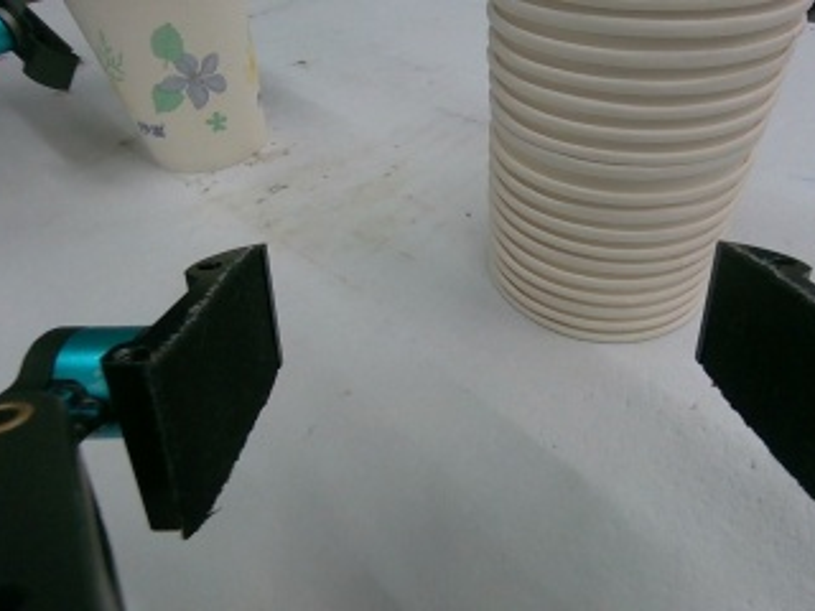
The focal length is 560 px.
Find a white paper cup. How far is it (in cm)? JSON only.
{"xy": [174, 49], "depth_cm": 20.7}
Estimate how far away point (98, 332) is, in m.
0.081
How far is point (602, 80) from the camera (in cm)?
11.5
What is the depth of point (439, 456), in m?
0.140
